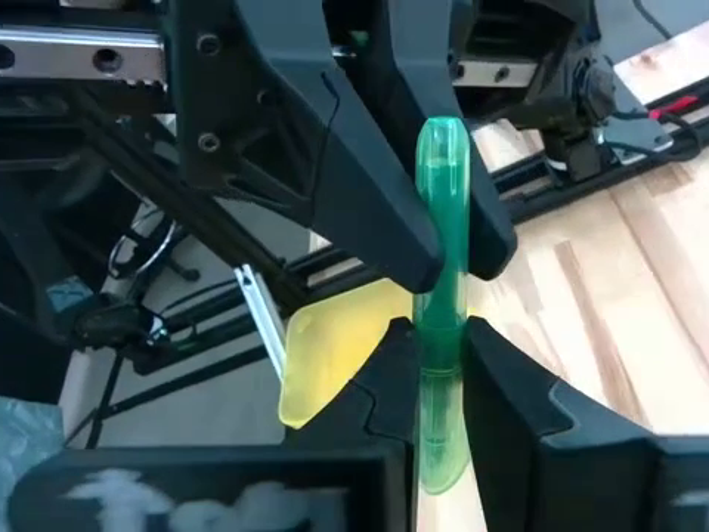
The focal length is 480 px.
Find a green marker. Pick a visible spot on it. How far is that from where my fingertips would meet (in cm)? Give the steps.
Where the fingertips would meet: at (449, 345), depth ~ 10.9 cm
Green marker: at (442, 179), depth ~ 9.3 cm
Ahead = object depth - fingertip depth = 9.3 - 10.9 = -1.6 cm
Right of the fingertips ~ -0.3 cm
Down from the fingertips ~ -3.5 cm
Distance = sqrt(ahead**2 + right**2 + down**2) = sqrt((-1.6)**2 + (-0.3)**2 + (-3.5)**2) = 3.9 cm
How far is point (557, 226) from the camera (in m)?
0.496
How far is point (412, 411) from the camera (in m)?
0.067
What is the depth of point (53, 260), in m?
0.569
